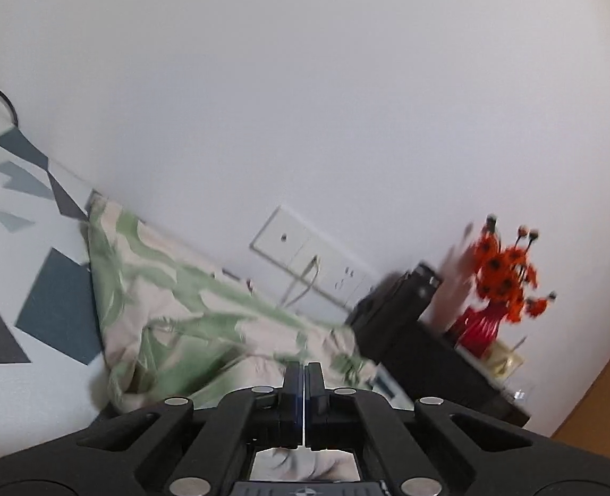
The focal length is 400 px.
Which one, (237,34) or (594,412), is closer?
(237,34)

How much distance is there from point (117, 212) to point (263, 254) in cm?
34.2

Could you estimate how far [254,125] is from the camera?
65.6 centimetres

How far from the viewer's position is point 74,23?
0.476 meters

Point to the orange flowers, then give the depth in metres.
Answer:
(509, 266), 0.819 metres

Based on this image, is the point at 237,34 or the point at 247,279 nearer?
the point at 237,34

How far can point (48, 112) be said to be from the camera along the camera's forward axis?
20.29 inches

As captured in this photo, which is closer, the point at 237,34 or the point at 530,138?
the point at 237,34

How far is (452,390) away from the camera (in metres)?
0.748

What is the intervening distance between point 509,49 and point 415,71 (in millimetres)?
298

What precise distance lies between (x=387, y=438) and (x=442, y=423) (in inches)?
0.57

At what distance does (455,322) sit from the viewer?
0.878 m

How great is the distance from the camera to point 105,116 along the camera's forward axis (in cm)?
55.8

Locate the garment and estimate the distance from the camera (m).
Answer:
(176, 309), 0.385 m

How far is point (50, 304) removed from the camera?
10.55 inches

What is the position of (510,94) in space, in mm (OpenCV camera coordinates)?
(501, -384, 819)

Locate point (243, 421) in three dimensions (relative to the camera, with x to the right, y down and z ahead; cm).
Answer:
(-1.4, 4.0, 8.4)

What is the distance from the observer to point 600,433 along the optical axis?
1.593 metres

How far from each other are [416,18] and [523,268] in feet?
1.973
